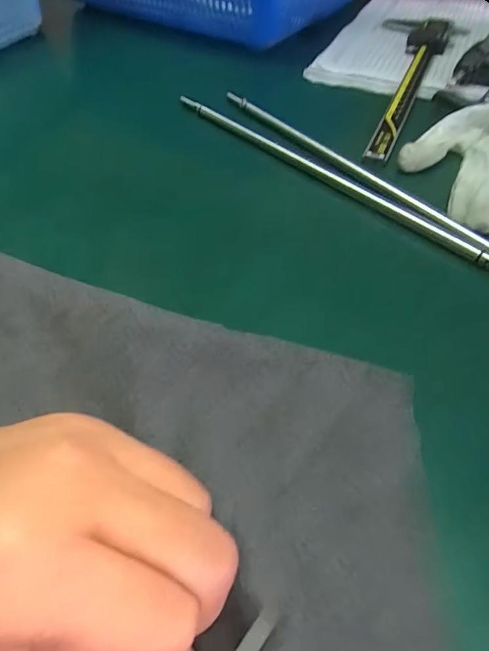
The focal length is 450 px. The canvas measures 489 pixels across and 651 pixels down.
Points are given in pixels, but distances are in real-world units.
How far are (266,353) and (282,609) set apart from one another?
0.293 ft

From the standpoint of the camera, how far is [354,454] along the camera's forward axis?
0.17 metres

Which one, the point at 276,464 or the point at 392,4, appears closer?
the point at 276,464

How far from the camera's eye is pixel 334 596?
13.6cm

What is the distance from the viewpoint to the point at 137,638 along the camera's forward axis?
9.2 cm

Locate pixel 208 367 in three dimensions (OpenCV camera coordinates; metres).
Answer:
(-0.015, 0.017, 0.180)

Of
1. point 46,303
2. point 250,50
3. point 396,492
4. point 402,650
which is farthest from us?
point 250,50

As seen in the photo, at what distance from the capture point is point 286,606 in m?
0.13

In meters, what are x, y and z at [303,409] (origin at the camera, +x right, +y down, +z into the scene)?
(0.023, 0.033, 0.176)

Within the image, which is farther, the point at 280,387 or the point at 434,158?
the point at 434,158

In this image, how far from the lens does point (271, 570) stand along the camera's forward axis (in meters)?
0.14

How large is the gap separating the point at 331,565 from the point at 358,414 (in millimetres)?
56

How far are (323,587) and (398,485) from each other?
0.145 feet

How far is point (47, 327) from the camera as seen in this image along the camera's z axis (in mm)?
197

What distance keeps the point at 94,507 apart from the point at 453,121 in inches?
12.79

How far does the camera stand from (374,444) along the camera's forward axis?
169mm

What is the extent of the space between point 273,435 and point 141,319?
7.2 centimetres

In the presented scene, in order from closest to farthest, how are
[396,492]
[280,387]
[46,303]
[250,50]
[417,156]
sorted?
[396,492], [280,387], [46,303], [417,156], [250,50]

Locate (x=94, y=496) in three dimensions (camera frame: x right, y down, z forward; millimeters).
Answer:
(-33, 38, 100)

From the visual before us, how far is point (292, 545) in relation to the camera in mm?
145

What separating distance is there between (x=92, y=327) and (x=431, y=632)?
0.527 ft

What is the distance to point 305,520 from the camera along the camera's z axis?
0.15 metres

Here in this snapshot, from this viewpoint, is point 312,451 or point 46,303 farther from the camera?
point 46,303
